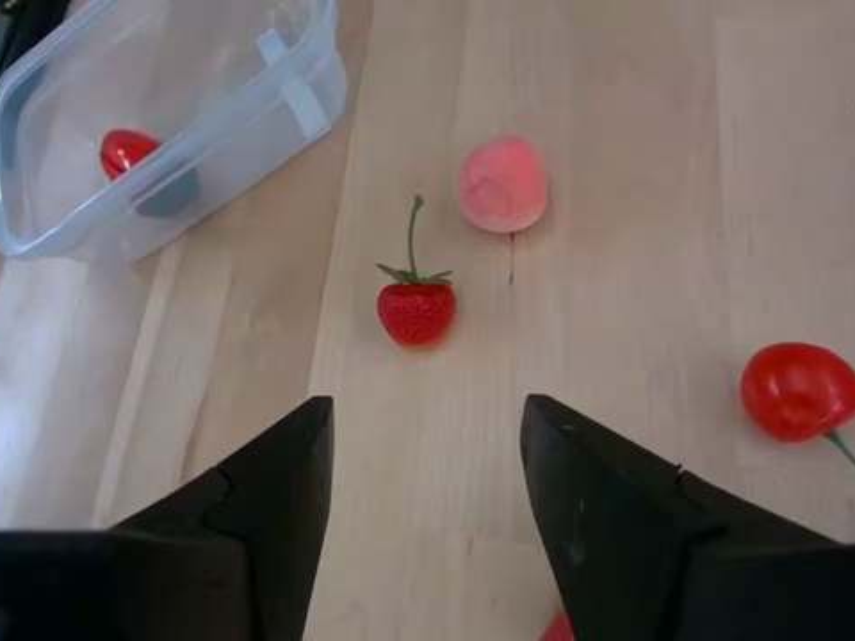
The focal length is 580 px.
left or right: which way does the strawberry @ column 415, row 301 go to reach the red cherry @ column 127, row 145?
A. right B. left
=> B
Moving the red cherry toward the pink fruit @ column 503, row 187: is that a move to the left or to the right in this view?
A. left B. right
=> B
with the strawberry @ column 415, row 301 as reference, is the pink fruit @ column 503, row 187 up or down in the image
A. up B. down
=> A
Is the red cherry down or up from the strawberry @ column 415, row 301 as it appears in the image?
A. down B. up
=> B
